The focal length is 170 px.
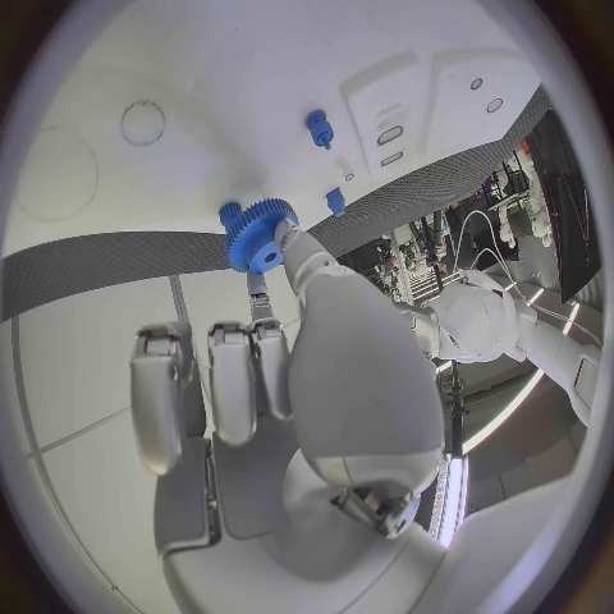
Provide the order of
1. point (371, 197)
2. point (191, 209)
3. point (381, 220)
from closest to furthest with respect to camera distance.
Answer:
point (191, 209), point (371, 197), point (381, 220)

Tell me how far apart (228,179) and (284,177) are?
2.02 inches

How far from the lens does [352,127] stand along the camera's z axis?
0.332 feet

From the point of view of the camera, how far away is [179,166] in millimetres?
83

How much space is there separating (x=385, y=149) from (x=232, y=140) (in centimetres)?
13.1

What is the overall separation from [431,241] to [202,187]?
2.536ft

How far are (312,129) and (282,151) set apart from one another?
3.0 cm

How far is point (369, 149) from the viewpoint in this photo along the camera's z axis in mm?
121

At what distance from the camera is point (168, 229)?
0.431 ft

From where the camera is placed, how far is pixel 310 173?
147mm

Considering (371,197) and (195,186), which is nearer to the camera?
(195,186)

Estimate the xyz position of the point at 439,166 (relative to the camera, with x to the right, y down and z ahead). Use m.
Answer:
(0.214, -0.174, 0.181)

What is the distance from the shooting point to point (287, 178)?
5.65 inches

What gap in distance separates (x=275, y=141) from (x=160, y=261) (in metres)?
0.186

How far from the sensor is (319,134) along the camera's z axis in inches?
3.52

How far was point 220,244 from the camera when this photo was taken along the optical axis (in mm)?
220

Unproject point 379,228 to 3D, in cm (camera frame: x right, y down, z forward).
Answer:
(22.7, -18.3, 44.9)

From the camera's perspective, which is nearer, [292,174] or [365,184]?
[292,174]

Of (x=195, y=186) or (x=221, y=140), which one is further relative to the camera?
(x=195, y=186)

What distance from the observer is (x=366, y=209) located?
0.951ft

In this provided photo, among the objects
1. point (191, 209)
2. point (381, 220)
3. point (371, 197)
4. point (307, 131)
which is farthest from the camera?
point (381, 220)

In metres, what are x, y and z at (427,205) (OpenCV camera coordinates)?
(0.339, -0.218, 0.356)

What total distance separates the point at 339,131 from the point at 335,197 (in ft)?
0.270
